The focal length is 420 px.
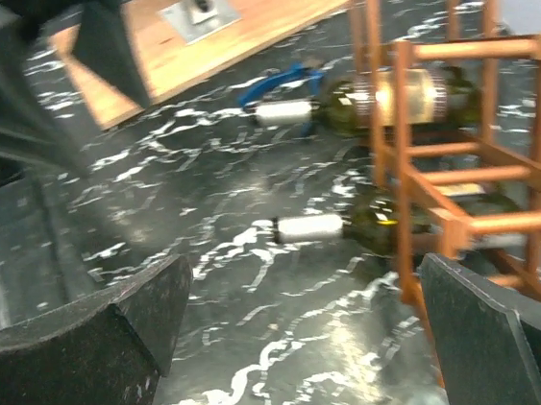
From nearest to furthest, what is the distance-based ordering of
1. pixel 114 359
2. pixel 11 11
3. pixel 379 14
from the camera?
pixel 114 359 < pixel 11 11 < pixel 379 14

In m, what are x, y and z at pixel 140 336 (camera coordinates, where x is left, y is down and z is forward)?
(0.032, 0.034, 0.107)

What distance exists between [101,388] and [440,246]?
229 millimetres

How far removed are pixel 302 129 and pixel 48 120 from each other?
360 mm

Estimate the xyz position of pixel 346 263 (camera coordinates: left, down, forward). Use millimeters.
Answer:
(-90, 72, 486)

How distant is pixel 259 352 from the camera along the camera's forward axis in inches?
17.69

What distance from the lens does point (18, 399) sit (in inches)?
2.53

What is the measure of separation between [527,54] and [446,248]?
0.194m

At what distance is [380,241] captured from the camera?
0.401 meters

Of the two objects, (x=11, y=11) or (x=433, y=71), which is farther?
(x=433, y=71)

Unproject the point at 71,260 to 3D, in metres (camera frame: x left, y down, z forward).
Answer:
(0.239, 0.070, 0.525)

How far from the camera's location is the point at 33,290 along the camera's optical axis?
0.513m

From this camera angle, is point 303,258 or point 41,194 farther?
point 41,194

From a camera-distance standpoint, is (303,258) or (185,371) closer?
(185,371)

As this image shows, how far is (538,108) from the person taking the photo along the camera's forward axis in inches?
13.57

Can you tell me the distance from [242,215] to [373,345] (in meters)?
0.219

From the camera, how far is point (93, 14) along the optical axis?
32.6 centimetres

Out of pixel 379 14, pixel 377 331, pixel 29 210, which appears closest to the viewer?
pixel 377 331

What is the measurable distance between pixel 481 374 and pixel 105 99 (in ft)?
2.086

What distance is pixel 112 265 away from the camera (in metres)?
0.515

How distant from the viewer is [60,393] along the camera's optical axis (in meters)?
0.074

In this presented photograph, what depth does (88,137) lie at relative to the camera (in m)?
0.610

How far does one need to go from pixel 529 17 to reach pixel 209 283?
59.4 centimetres
